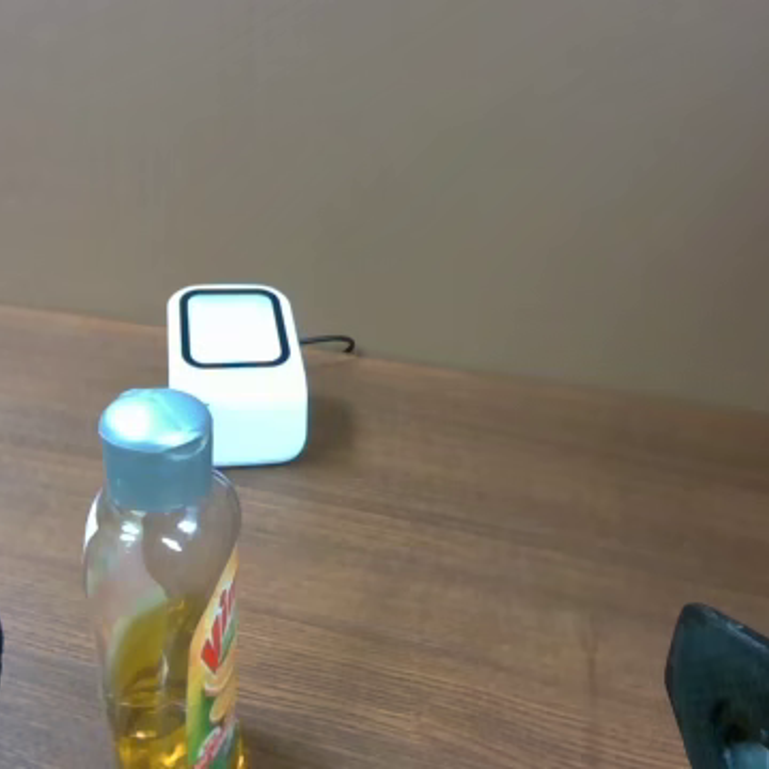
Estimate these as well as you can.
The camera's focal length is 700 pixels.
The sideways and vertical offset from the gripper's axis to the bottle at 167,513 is 4.7 cm left and 4.3 cm down.
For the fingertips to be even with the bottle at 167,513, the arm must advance 8.9 cm.
